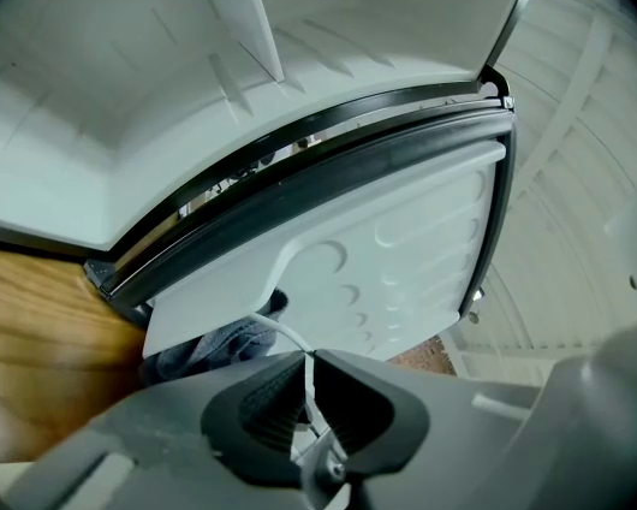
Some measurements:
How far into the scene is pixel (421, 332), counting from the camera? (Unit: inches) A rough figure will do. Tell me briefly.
In this image, the depth of pixel (421, 332) is roughly 13 inches.
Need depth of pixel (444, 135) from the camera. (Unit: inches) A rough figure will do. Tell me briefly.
In this image, the depth of pixel (444, 135) is roughly 4 inches.
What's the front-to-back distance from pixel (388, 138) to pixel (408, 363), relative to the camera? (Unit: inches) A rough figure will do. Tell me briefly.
Behind pixel (388, 138), at a greater camera distance, sits pixel (408, 363), by 112 inches.
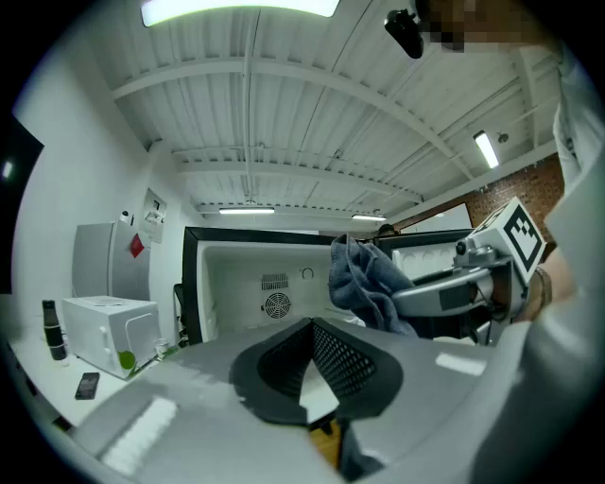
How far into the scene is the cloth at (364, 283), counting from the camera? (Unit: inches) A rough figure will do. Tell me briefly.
In this image, the depth of the cloth at (364, 283) is roughly 5 inches.
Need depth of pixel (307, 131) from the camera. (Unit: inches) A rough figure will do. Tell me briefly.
In this image, the depth of pixel (307, 131) is roughly 64 inches.
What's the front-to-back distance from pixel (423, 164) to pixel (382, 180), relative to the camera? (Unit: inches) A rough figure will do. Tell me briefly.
Behind pixel (423, 164), at a greater camera distance, sits pixel (382, 180), by 26 inches.
